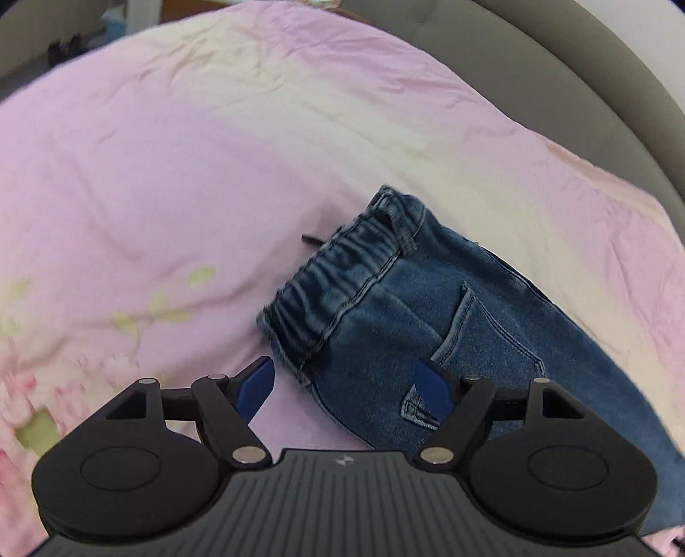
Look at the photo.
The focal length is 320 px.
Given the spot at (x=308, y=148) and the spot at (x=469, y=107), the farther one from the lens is the spot at (x=469, y=107).
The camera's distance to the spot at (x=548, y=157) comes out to 0.510 m.
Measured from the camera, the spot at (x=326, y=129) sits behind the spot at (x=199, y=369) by 0.134 m.
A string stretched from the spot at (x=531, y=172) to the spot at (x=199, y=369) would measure 0.546 m.
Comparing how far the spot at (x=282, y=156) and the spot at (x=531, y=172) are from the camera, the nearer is the spot at (x=282, y=156).
